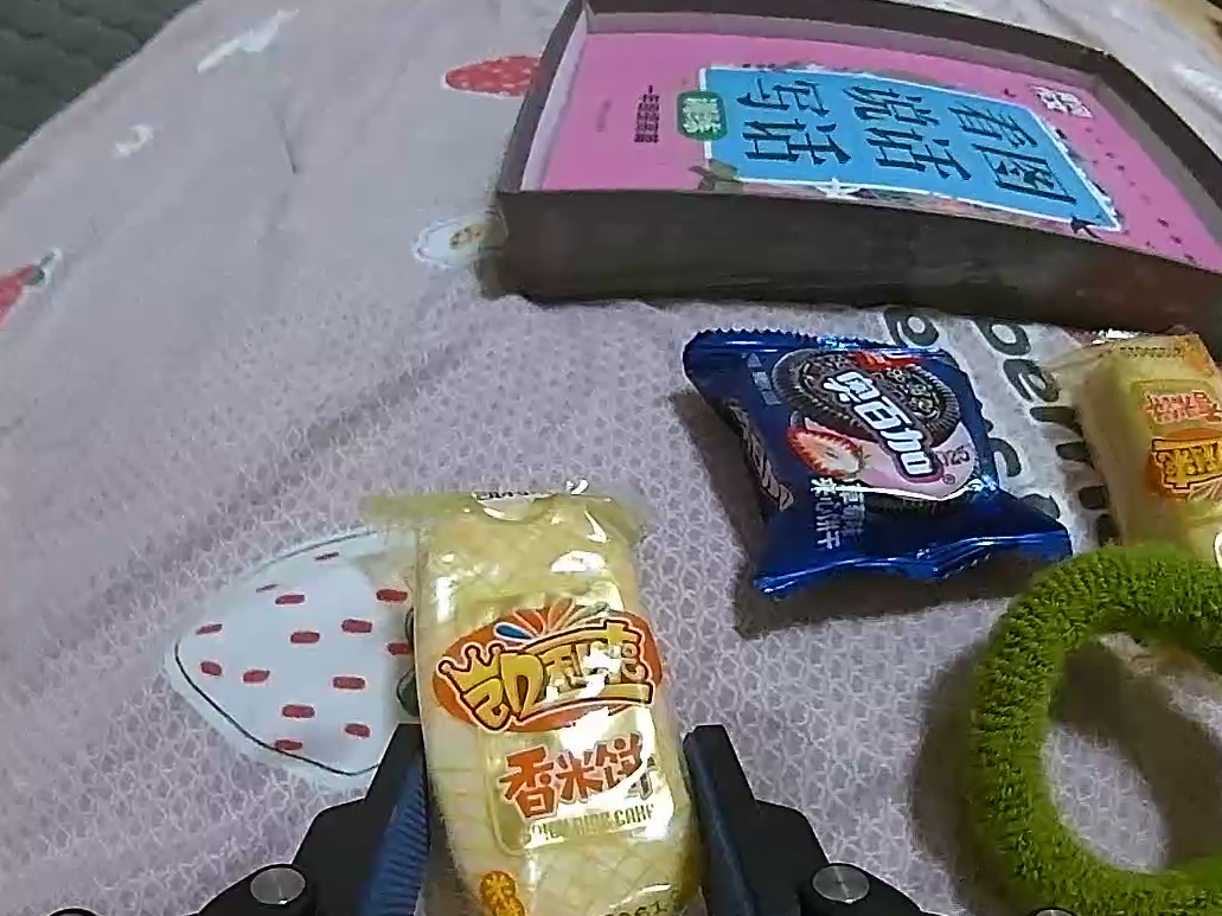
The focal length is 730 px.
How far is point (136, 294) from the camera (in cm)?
22.1
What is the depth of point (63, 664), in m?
0.140
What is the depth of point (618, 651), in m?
0.115
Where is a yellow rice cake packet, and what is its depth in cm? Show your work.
Pixel: (550, 729)
Opposite edges: (426, 754), (665, 705)
Size in the image = √((665 − 426)² + (754 − 705)²) = 244 px
True size ≈ 3.8 cm
Depth = focal length × true size ÷ size in the image = 730 × 3.8 ÷ 244 = 11.4 cm
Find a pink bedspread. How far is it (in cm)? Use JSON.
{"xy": [46, 456], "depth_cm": 18.0}
